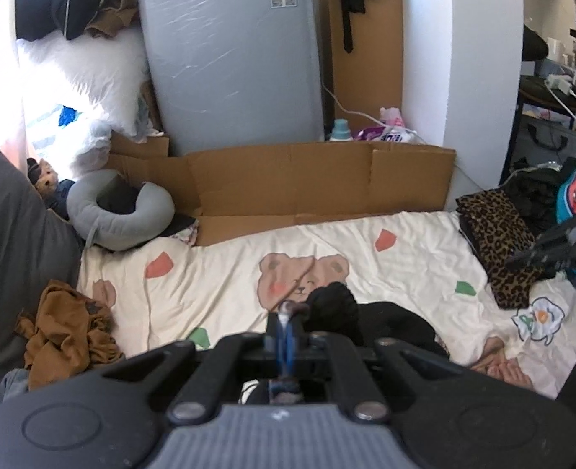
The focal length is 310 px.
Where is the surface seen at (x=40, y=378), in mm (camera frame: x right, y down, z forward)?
(-414, 236, 345)

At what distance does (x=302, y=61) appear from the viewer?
0.707 m

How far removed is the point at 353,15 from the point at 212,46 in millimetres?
485

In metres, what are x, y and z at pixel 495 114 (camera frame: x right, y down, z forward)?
(0.581, -0.340, 0.668)

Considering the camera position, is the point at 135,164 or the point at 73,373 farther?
the point at 135,164

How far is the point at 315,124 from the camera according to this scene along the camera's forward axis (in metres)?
0.827

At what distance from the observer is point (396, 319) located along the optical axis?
0.528 m

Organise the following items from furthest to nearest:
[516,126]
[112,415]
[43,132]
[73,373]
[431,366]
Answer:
[516,126], [43,132], [73,373], [431,366], [112,415]

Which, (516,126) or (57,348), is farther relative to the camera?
(516,126)

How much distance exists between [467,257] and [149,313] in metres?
0.783

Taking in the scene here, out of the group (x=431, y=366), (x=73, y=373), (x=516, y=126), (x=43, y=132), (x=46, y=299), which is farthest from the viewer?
(x=516, y=126)

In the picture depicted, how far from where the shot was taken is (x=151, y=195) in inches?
30.80

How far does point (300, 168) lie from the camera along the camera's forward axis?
0.841 meters

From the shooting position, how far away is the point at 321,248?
2.523 ft

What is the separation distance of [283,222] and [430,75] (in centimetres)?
62.6

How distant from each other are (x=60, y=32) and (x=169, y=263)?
28.12 inches

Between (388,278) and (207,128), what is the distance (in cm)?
62.2

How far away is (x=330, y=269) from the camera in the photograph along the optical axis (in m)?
0.715

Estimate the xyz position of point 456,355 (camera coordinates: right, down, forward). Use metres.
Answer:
(0.328, 0.229, 0.496)

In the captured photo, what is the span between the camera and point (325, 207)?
904mm

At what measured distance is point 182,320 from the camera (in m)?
0.618

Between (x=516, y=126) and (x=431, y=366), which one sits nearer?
(x=431, y=366)

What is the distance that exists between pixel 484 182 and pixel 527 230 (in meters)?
0.210
